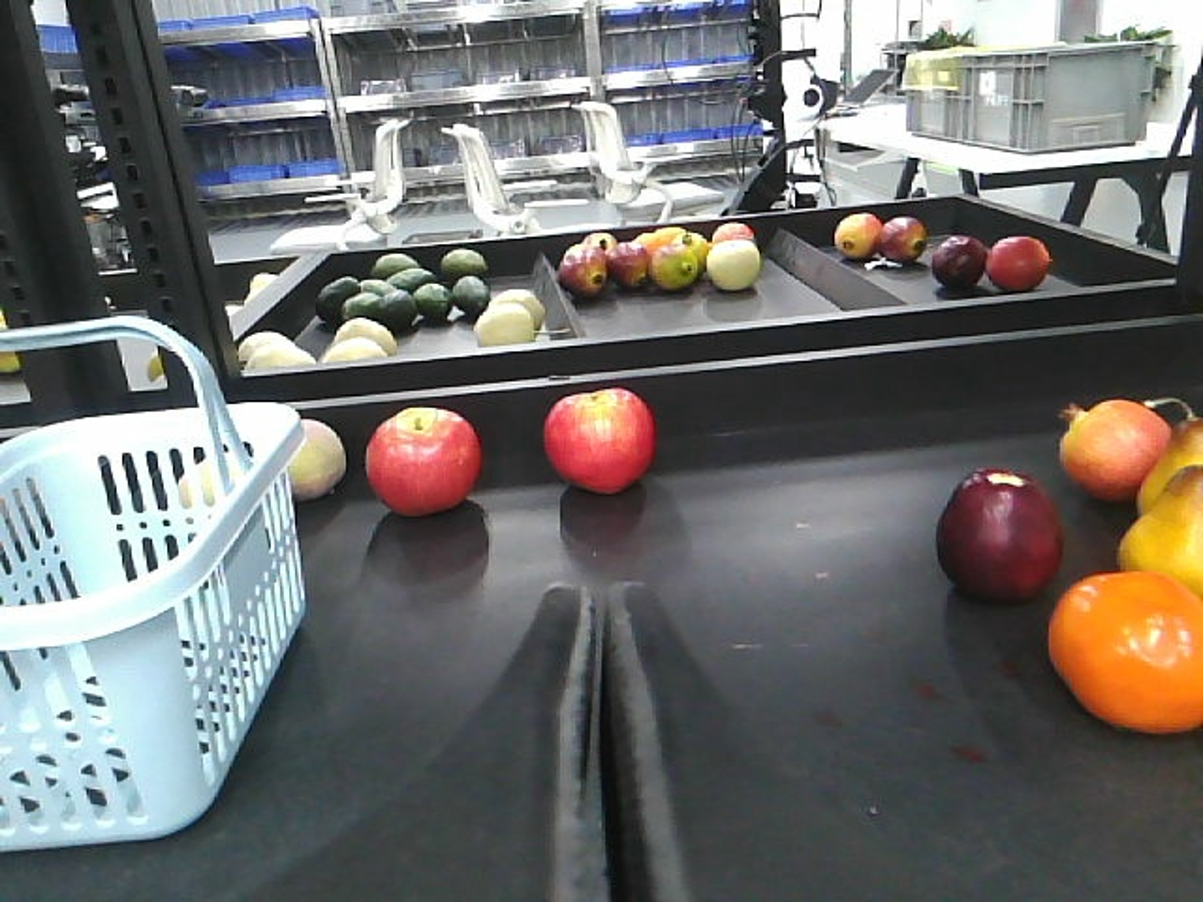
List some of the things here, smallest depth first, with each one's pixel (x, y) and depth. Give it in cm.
1. white plastic basket: [151, 577], 41.9 cm
2. orange fruit: [1128, 645], 47.6 cm
3. red apple: [999, 534], 58.3 cm
4. orange fruit: [1109, 448], 69.8 cm
5. red apple: [420, 461], 76.8 cm
6. red apple: [600, 442], 78.1 cm
7. red apple: [1014, 264], 125.0 cm
8. red apple: [959, 262], 129.7 cm
9. black display tray: [807, 297], 137.1 cm
10. green avocado: [329, 301], 140.4 cm
11. red apple: [581, 267], 144.2 cm
12. red apple: [903, 239], 146.9 cm
13. red apple: [628, 264], 148.0 cm
14. red apple: [856, 235], 153.0 cm
15. red apple: [728, 230], 157.3 cm
16. green avocado: [386, 265], 158.6 cm
17. gray plastic crate: [1085, 94], 207.1 cm

